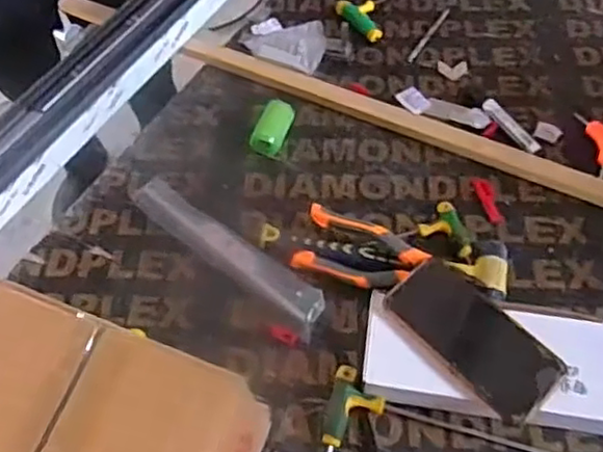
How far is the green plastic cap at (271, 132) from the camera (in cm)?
81.7
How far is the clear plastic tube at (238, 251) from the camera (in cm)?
71.7
